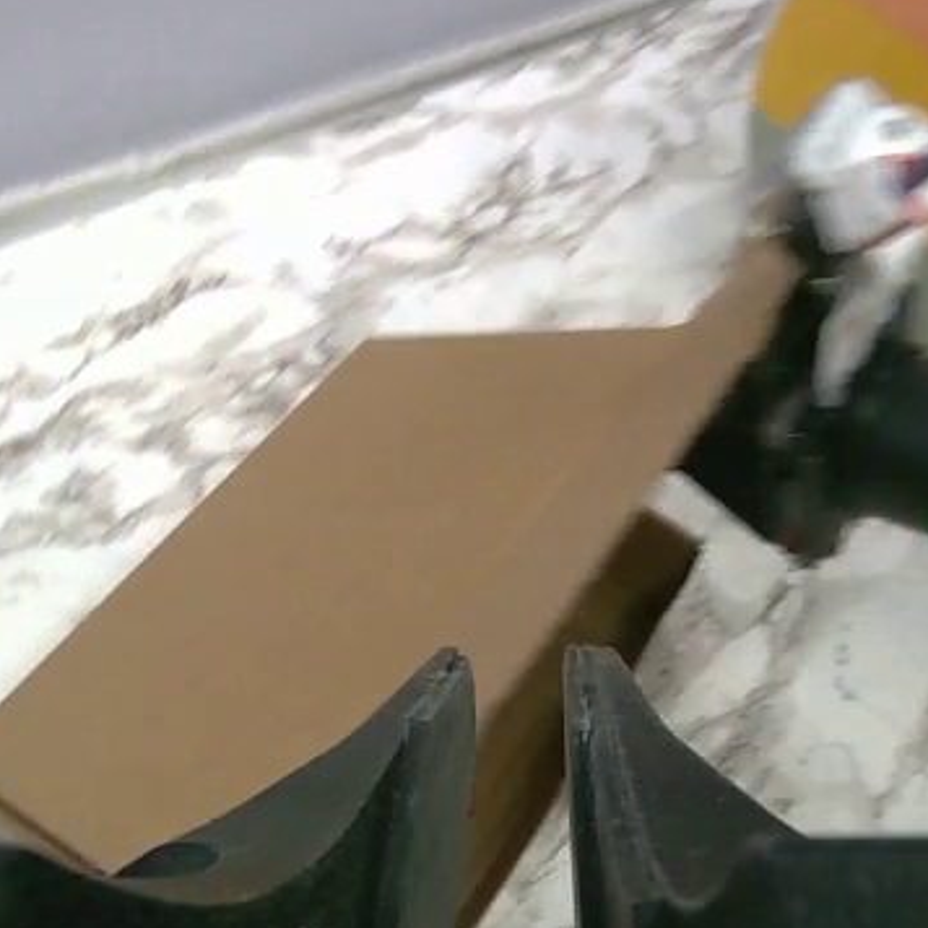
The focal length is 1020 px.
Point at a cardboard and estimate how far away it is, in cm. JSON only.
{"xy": [295, 606], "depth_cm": 35.2}
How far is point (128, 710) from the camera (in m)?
0.349
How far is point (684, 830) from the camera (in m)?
0.080
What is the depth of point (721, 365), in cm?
29.8
